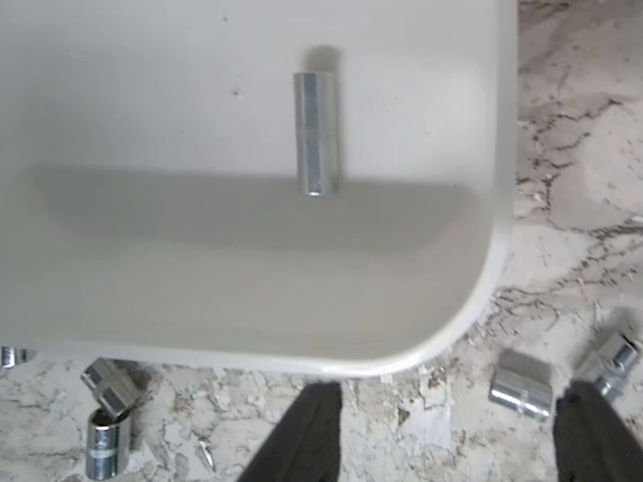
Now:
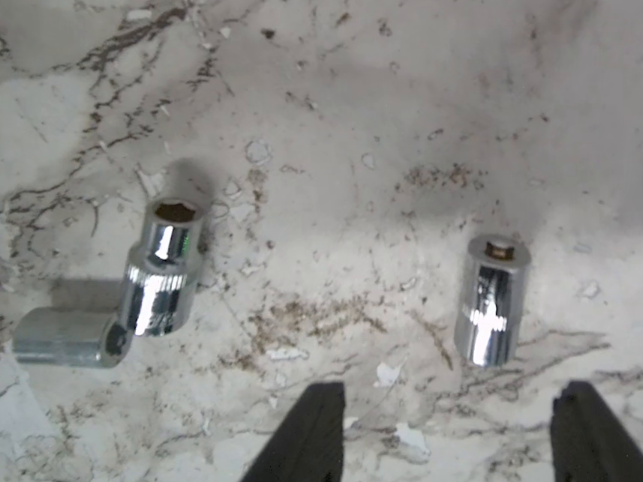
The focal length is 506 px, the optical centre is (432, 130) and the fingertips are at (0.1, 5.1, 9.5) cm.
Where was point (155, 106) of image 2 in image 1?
[625, 271]
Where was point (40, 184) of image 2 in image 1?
[528, 289]
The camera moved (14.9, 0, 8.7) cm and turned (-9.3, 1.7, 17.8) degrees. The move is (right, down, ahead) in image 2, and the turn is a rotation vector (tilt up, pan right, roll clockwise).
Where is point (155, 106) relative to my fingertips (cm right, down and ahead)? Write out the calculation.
Same point in image 1: (625, 271)
Lens distortion: small
Corrected for the turn = (625, 271) rotated by (9.3, -1.7, -17.8) degrees = (624, 125)
Shift in x = 624 − 155 = 469 px
Pixels from centre = 624 − 432 = 192 px
Depth = (focal length × move right − pixels from centre × move ahead) ÷ shift = (506 × 14.9 − 192 × 8.7) ÷ 469 = (7539.4 − 1670.4) ÷ 469 = 5869 ÷ 469 = 12.5 cm
Right of the camera = (x − centre x) × depth ÷ focal length = (155 − 432) × 12.5 ÷ 506 = -6.8 cm
Down from the camera = (y − centre y) × depth ÷ focal length = (106 − 130) × 12.5 ÷ 506 = -0.6 cm
From the fingertips = (right, down, depth) − fingertips = (-6.8, -0.6, 12.5) − (0.1, 5.1, 9.5) = (-6.9, -5.7, 3.0) cm
If I closed now, would that point be between the fingertips? no
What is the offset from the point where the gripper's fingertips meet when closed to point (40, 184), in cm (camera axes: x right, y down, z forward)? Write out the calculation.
Same point in image 1: (528, 289)
Lens distortion: small
Corrected for the turn = (528, 289) rotated by (9.3, -1.7, -17.8) degrees = (540, 170)
Shift in x = 540 − 40 = 500 px
Pixels from centre = 540 − 432 = 108 px
Depth = (focal length × move right − pixels from centre × move ahead) ÷ shift = (506 × 14.9 − 108 × 8.7) ÷ 500 = (7539.4 − 939.6) ÷ 500 = 6599.8 ÷ 500 = 13.2 cm
Right of the camera = (x − centre x) × depth ÷ focal length = (40 − 432) × 13.2 ÷ 506 = -10.2 cm
Down from the camera = (y − centre y) × depth ÷ focal length = (184 − 130) × 13.2 ÷ 506 = 1.4 cm
From the fingertips = (right, down, depth) − fingertips = (-10.2, 1.4, 13.2) − (0.1, 5.1, 9.5) = (-10.3, -3.7, 3.7) cm
If I closed now, would that point be between the fingertips? no
